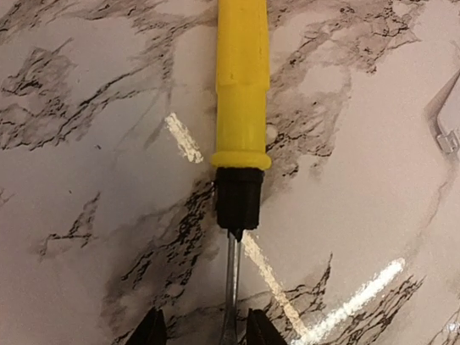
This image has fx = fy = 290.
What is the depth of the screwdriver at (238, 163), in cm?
9.0
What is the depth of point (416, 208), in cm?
10.3
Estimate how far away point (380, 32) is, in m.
0.106
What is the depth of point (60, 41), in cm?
9.8
